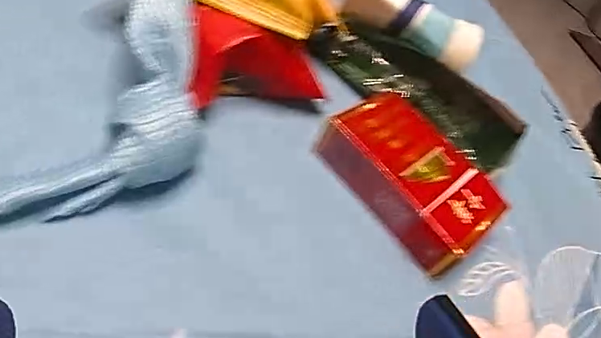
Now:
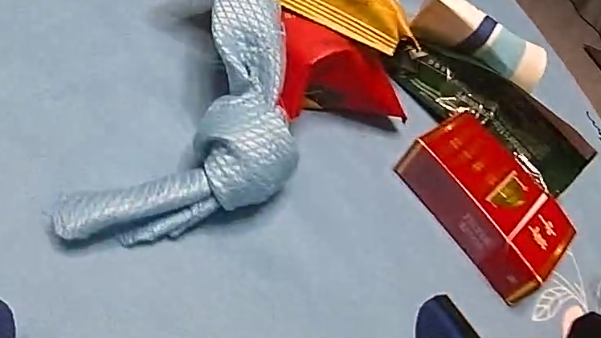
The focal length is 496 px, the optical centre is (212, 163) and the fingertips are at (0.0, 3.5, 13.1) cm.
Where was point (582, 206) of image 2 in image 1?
[528, 185]
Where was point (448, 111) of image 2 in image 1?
[373, 92]
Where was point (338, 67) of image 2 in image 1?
[255, 54]
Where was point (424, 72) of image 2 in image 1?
[354, 56]
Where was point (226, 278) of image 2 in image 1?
[133, 249]
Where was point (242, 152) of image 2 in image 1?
[145, 134]
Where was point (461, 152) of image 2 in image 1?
[379, 130]
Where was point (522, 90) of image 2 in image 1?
[449, 68]
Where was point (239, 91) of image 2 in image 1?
[148, 79]
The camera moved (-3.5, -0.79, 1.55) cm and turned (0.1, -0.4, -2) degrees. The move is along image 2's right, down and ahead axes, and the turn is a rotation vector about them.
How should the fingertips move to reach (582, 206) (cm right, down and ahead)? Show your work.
In image 1: (528, 185)
Lens distortion: too large to triangulate
Depth by eye ≈ 24.9 cm
Right of the camera ≈ 23.5 cm
Down from the camera ≈ 2.7 cm
From the fingertips = (right, down, depth) − fingertips = (23.5, 2.7, 24.9) − (0.0, 3.5, 13.1) = (23.5, -0.8, 11.8) cm
Would closing now pinch that exact spot? no
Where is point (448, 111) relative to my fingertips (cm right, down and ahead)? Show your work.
In image 1: (373, 92)
Lens distortion: too large to triangulate
Depth by eye ≈ 25.1 cm
Right of the camera ≈ 13.1 cm
Down from the camera ≈ -2.9 cm
From the fingertips = (right, down, depth) − fingertips = (13.1, -2.9, 25.1) − (0.0, 3.5, 13.1) = (13.1, -6.4, 12.0) cm
Would closing now pinch that exact spot? no
